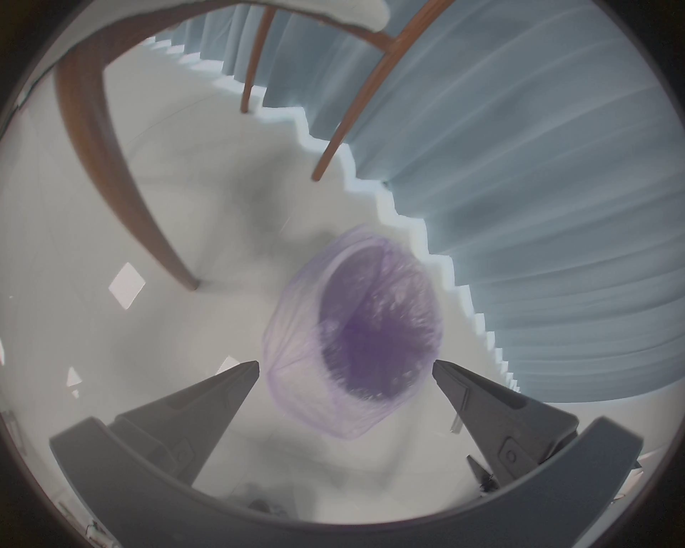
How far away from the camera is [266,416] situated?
358 millimetres

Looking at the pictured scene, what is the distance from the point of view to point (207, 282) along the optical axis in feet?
1.166

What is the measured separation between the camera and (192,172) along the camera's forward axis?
1.220 feet

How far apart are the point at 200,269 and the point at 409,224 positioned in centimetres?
71.1

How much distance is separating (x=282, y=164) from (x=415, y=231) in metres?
0.559

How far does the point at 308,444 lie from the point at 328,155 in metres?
0.784

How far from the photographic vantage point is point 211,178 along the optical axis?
1.280 ft

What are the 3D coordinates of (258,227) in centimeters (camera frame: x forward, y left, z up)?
(42.2, 20.4, 11.4)

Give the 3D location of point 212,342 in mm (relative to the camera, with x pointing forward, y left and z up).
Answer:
(349, 290, -153)

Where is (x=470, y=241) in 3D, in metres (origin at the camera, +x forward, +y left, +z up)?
(0.558, -0.444, 0.115)

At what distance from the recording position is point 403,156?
1.610ft

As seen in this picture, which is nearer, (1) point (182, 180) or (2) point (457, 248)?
(1) point (182, 180)

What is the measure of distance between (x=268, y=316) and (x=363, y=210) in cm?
43.5

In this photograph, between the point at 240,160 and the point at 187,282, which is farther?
the point at 240,160

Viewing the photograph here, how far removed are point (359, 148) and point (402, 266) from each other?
18.30 inches

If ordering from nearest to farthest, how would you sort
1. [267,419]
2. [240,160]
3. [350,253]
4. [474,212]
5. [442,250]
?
1. [350,253]
2. [267,419]
3. [240,160]
4. [474,212]
5. [442,250]

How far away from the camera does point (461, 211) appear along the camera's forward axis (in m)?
0.563

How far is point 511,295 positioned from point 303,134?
3.446ft

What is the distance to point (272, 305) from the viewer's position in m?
0.408

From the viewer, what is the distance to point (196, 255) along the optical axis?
13.81 inches

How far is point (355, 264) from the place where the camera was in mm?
287

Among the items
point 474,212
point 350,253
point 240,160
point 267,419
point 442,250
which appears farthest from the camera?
point 442,250
